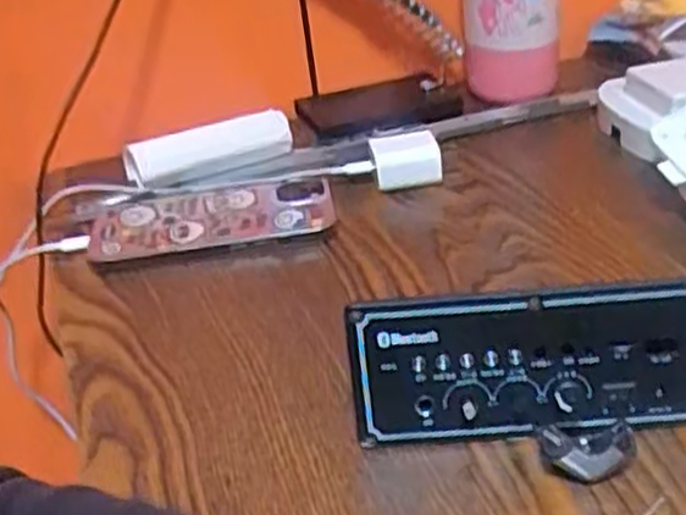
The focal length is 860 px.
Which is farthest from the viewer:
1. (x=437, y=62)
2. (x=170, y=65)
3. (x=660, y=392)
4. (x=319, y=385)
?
(x=437, y=62)

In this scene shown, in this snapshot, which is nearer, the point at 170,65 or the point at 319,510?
the point at 319,510

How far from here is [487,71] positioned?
0.628m

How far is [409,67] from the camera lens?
2.192ft

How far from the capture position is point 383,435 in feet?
1.173

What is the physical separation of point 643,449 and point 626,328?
0.050m

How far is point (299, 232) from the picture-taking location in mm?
519

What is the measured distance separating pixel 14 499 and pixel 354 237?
0.940 ft

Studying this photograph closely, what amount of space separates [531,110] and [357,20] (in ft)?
0.455

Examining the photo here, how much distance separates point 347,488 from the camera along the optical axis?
34.4 cm

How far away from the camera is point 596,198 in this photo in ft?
1.712

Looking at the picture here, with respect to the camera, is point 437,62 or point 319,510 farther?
point 437,62

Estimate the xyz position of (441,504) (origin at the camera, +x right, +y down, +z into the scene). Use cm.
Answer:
(3.8, 9.7, 33.1)

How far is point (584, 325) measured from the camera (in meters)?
0.331

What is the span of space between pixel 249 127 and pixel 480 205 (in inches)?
6.68

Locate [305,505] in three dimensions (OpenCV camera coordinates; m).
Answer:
(-0.015, 0.100, 0.342)

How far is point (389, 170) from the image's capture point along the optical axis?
0.553 meters

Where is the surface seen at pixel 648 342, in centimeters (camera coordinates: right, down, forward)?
(12.2, 3.3, 33.3)

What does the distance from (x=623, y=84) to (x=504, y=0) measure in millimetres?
98

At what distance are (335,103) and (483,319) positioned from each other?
14.36 inches

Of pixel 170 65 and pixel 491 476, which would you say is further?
pixel 170 65

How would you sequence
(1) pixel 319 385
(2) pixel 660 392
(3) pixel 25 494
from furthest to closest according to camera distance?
(1) pixel 319 385 > (2) pixel 660 392 > (3) pixel 25 494

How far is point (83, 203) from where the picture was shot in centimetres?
58.9
